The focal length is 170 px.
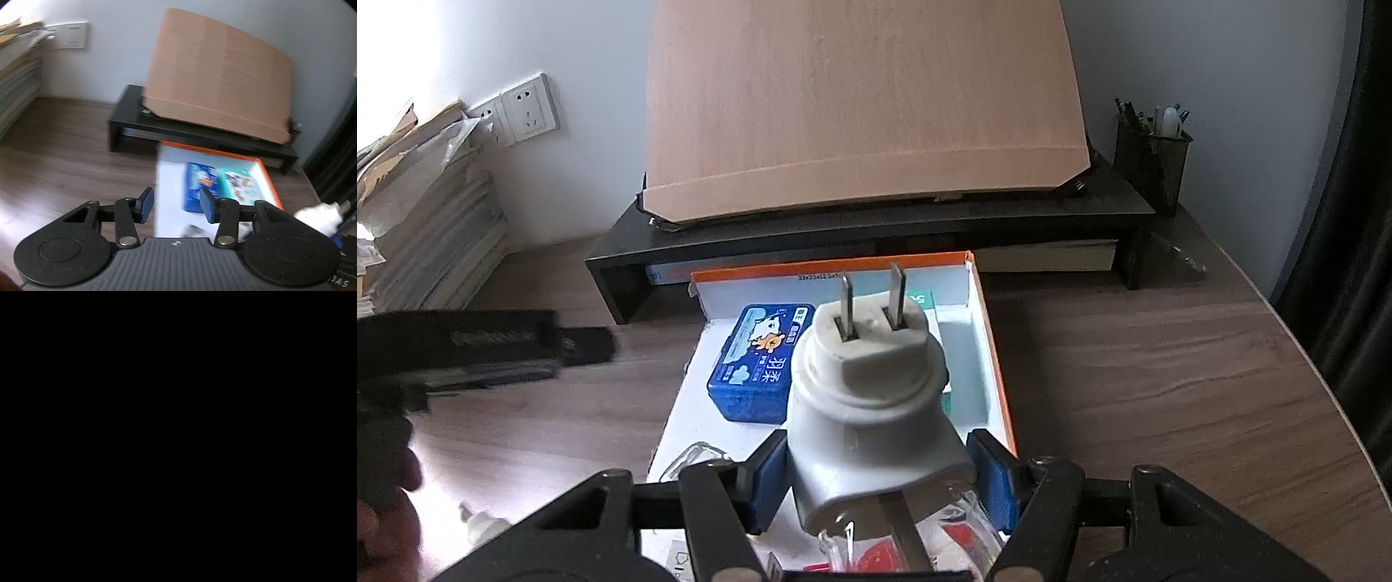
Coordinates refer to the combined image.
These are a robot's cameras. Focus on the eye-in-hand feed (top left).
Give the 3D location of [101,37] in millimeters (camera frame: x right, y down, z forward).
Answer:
(-209, -316, 342)

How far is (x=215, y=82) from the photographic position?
33.3 centimetres

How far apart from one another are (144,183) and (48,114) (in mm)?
350

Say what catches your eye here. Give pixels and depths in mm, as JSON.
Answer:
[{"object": "teal pack", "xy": [239, 185], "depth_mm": 305}]

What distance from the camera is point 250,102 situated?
35.6 centimetres

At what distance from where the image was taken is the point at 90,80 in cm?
42.0

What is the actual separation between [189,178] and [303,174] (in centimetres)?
47.0

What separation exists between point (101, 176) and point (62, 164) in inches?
3.47

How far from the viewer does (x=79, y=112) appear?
0.398 meters

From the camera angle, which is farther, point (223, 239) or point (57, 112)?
point (57, 112)

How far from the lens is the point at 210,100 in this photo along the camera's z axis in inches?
13.29

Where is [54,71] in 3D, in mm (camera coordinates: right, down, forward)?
(-395, -258, 378)

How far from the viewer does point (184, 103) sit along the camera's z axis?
0.314m

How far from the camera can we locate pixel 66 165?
0.269 metres

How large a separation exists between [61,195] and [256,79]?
47.9cm

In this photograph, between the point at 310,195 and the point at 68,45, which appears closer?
the point at 68,45

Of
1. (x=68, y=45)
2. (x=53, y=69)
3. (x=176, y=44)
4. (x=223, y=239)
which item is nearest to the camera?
(x=223, y=239)

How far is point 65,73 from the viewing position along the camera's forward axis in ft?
1.275
